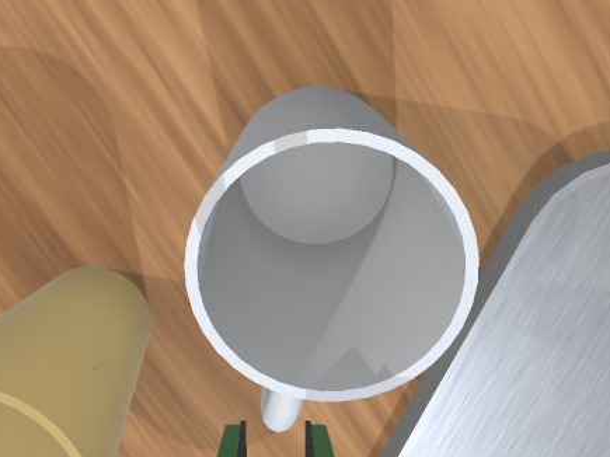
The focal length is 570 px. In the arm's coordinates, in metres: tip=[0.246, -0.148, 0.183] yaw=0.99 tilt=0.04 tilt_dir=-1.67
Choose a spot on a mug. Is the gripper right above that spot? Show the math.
Mug: pixel (328, 255)
Going straight down, the gripper lands at: (286, 234)
Error right in the picture: about 0.018 m
Error up in the picture: about -0.004 m
Picture right, in the arm's axes = (cos(yaw), sin(yaw)) = (cos(0.99), sin(0.99)) = (0.549, 0.836)
Picture up, in the arm's axes = (-sin(yaw), cos(yaw)) = (-0.836, 0.549)
Move = error right * picture right + error up * picture up = 0.018 * (0.549, 0.836) + (-0.004) * (-0.836, 0.549) = (0.013, 0.013) m
New position = tip + move = (0.246, -0.148) + (0.013, 0.013) = (0.259, -0.135) m
Distance to move = sqrt(0.013^2 + 0.013^2) = 0.018 m
Lined up (within 0.02 m)? 0.018 < 0.02, so yes
